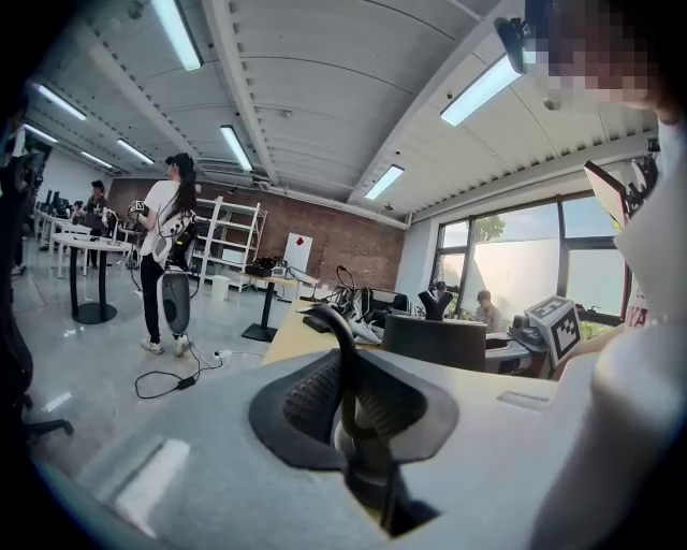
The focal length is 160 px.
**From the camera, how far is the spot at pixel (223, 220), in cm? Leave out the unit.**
331.1

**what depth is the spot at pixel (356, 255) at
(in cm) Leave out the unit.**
430.8

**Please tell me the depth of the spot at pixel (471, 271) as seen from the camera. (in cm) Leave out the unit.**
264.7

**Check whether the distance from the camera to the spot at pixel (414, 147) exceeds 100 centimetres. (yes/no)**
yes

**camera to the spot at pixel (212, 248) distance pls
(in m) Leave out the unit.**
3.234

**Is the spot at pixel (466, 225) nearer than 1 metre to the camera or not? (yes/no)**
no

